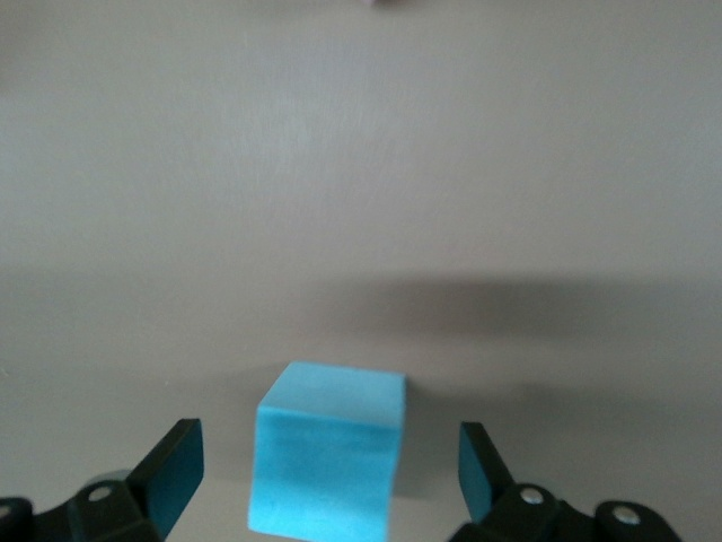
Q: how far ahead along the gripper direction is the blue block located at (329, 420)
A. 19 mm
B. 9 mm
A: A. 19 mm
